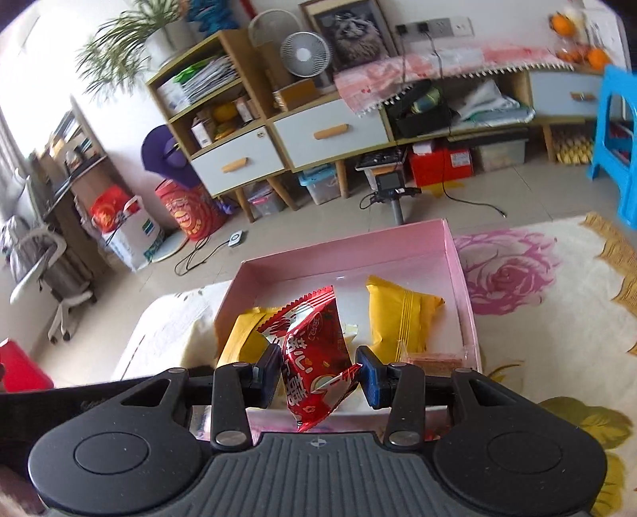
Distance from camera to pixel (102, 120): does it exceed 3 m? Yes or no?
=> no
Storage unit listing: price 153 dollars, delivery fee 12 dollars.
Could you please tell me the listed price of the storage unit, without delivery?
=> 153 dollars
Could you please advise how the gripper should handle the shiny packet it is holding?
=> Grip it gently but securely by its sides so the contents aren't crushed and the packet doesn't burst.
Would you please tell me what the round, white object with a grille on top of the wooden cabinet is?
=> It is an electric fan.
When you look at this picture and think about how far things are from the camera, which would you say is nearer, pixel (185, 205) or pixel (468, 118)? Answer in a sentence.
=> The closer one is pixel (468, 118).
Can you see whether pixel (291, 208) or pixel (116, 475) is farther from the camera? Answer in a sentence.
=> Pixel (291, 208), it's more distant.
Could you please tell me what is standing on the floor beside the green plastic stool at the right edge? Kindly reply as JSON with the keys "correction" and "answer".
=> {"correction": "The plastic stool at the right edge is blue, not green.", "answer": "A clear container of small yellowish items is on the floor to its left."}
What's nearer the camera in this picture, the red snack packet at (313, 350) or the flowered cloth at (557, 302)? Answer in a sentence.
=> The nearer one is the red snack packet.
